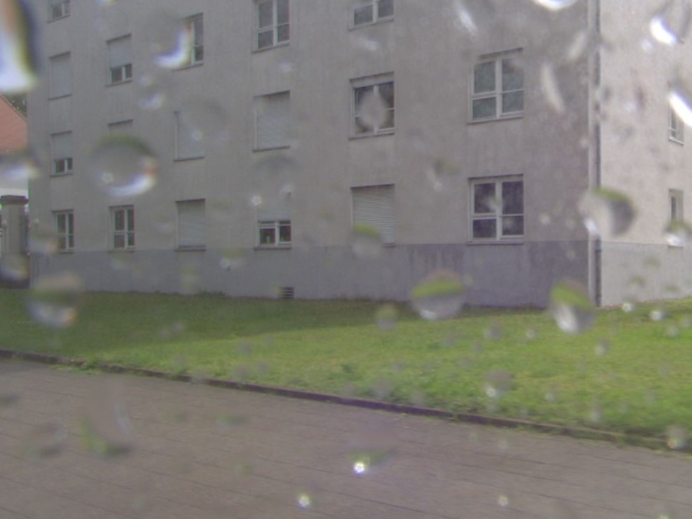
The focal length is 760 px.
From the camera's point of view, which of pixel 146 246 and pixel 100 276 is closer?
pixel 146 246

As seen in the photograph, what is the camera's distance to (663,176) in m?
18.3

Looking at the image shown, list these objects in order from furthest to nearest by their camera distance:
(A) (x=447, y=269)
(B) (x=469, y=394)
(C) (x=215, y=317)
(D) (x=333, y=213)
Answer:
(D) (x=333, y=213), (A) (x=447, y=269), (C) (x=215, y=317), (B) (x=469, y=394)

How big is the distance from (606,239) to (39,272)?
2301 centimetres

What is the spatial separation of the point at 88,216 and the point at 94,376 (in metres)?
20.2

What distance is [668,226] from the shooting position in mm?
18772

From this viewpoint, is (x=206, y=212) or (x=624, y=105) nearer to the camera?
(x=624, y=105)

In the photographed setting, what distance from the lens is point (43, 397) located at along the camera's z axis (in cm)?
876

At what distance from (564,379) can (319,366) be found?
2.85 meters

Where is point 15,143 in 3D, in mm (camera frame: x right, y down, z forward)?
(-18913, -6523, 49246)

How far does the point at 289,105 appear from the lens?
2187cm

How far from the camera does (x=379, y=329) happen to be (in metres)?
12.7

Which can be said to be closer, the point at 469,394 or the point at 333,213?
the point at 469,394

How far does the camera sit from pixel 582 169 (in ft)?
50.3

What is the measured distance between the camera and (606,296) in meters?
15.8

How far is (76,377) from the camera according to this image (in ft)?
32.3

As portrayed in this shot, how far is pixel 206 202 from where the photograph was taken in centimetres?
2440

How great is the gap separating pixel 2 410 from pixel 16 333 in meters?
6.09

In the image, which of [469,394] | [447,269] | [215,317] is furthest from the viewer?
[447,269]

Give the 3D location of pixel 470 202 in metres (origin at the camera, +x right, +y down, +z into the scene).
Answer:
(2.92, -1.30, 17.50)

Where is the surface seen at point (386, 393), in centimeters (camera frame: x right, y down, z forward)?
(40, 123, 730)

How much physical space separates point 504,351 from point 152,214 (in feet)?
61.4

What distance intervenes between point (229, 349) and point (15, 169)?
1666 inches
